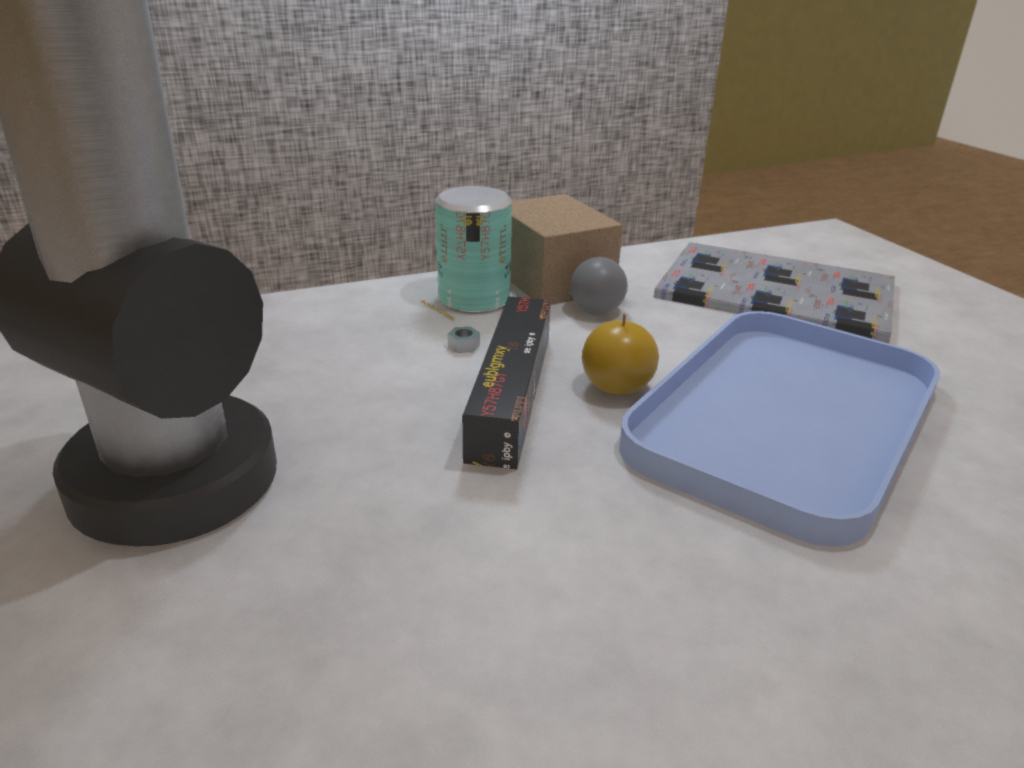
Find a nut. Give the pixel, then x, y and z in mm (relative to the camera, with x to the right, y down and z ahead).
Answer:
[463, 339], at (-44, -40, 682)

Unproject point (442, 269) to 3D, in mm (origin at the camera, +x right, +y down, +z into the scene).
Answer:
(-69, -113, 747)

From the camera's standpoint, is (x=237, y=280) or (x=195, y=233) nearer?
(x=237, y=280)

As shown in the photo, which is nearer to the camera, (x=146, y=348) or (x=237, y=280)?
(x=146, y=348)

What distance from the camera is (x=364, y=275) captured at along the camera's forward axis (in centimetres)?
117.6

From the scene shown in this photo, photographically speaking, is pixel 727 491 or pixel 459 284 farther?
pixel 459 284

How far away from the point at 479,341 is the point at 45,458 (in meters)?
0.35

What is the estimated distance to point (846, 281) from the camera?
82.5cm

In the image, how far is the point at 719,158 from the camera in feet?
14.31

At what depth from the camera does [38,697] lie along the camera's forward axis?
373 millimetres

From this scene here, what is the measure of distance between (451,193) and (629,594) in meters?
0.45

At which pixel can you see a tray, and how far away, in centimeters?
[784, 424], 59.3 centimeters

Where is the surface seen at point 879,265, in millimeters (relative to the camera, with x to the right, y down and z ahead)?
(435, -140, 898)

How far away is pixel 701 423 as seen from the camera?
591mm

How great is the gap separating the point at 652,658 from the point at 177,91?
0.91 m

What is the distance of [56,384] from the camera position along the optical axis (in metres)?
0.63

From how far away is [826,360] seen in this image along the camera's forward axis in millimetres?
685

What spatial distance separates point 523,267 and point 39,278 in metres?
0.47

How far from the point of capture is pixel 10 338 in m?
0.44
